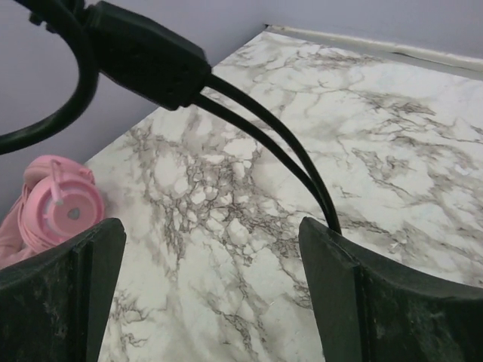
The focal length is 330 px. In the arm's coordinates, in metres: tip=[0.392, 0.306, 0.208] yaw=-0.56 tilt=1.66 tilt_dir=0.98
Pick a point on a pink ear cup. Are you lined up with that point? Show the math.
Pink ear cup: at (42, 222)
Where the gripper would land if lowered vertically: (209, 224)
Gap right in the image ≈ -0.298 m
Gap up in the image ≈ 0.176 m
Image right, in the arm's axes = (cos(yaw), sin(yaw)) = (cos(-0.56), sin(-0.56)) = (0.847, -0.531)
Image up, in the arm's axes = (-sin(yaw), cos(yaw)) = (0.531, 0.847)
Move = gap right × image right + gap up × image up = -0.298 × (0.847, -0.531) + 0.176 × (0.531, 0.847) = (-0.159, 0.307) m
Goal = tip + move = (0.392, 0.306) + (-0.159, 0.307) = (0.233, 0.613) m
Distance to move = √((-0.159)² + 0.307²) = 0.346 m
Lined up (within 0.02 m)? 0.346 ≥ 0.02, so no
